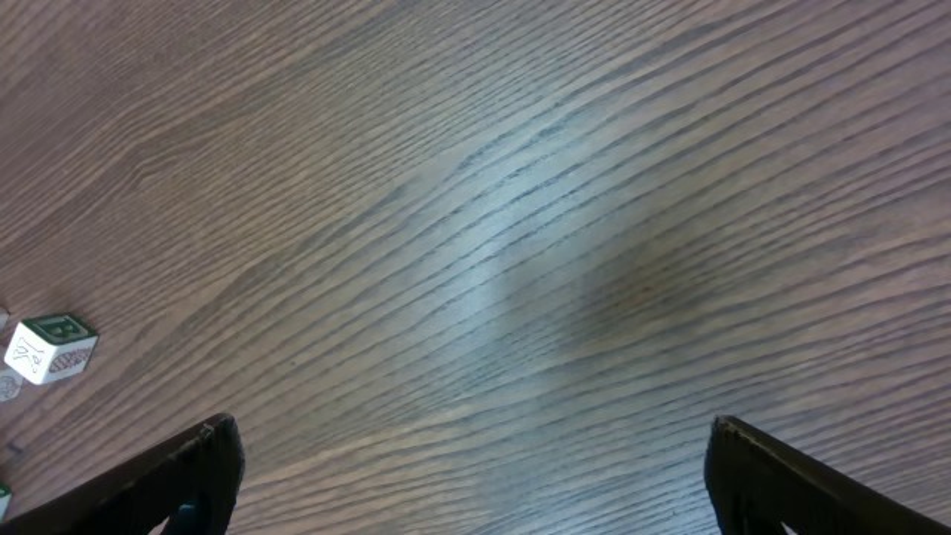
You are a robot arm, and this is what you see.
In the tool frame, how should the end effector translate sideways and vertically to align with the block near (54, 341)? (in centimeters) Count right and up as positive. (-25.8, -9.3)
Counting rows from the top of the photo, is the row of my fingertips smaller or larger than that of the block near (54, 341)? larger
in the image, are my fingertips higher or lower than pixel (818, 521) higher
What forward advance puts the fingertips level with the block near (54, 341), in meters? 0.174
